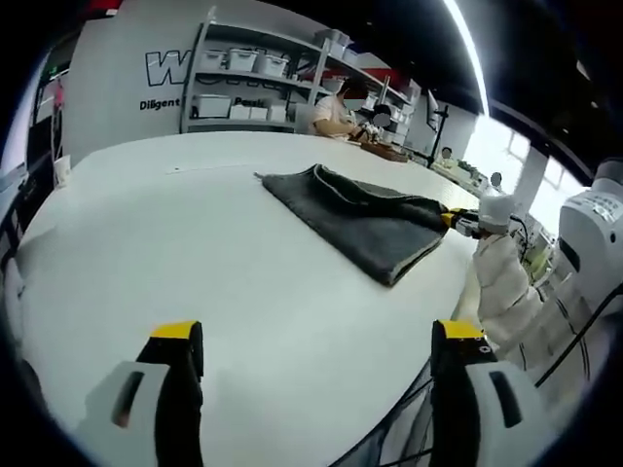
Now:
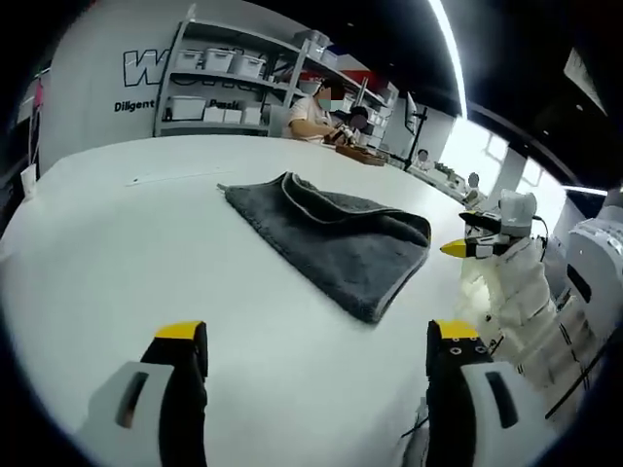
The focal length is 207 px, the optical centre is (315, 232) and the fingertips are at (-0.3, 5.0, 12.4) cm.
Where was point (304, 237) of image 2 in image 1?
[333, 217]
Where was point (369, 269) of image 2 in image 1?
[389, 244]
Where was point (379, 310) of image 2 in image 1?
[394, 274]
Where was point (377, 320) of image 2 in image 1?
[393, 283]
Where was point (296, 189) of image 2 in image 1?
[327, 175]
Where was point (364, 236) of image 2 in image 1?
[386, 219]
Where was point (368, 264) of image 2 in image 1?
[389, 239]
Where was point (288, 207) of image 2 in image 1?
[319, 193]
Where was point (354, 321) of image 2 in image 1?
[373, 283]
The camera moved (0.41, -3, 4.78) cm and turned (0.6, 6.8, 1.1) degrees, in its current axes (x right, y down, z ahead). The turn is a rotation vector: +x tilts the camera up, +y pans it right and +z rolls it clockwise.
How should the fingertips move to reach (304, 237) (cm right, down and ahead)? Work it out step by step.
Match in image 1: (333, 217)
Lens distortion: small
Corrected for the turn = (333, 217) rotated by (-0.6, -6.8, -1.1) degrees = (308, 219)
Parallax in y = 219 − 237 = -18 px
Pixels from centre = 219 − 232 = -13 px
Depth = (focal length × move down − pixels from centre × move ahead) / parallax = (207 × (-3) − (-13) × 4.78) / (-18) = (-621 − (-62.14)) / (-18) = -558.86 / (-18) = 31.0 cm
Right of the camera ≈ -1.7 cm
Down from the camera ≈ 0.6 cm
From the fingertips = (right, down, depth) − fingertips = (-1.7, 0.6, 31.0) − (-0.3, 5.0, 12.4) = (-1.4, -4.4, 18.6) cm
Would closing now pinch that exact spot? no
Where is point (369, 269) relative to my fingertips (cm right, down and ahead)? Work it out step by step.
Match in image 1: (389, 244)
Lens distortion: small
Corrected for the turn = (389, 244) rotated by (-0.6, -6.8, -1.1) degrees = (363, 245)
Parallax in y = 245 − 269 = -24 px
Pixels from centre = 245 − 232 = 13 px
Depth = (focal length × move down − pixels from centre × move ahead) / parallax = (207 × (-3) − 13 × 4.78) / (-24) = (-621 − 62.14) / (-24) = -683.14 / (-24) = 28.5 cm
Right of the camera ≈ 7.6 cm
Down from the camera ≈ 5.2 cm
From the fingertips = (right, down, depth) − fingertips = (7.6, 5.2, 28.5) − (-0.3, 5.0, 12.4) = (7.9, 0.2, 16.1) cm
Would closing now pinch that exact spot? no
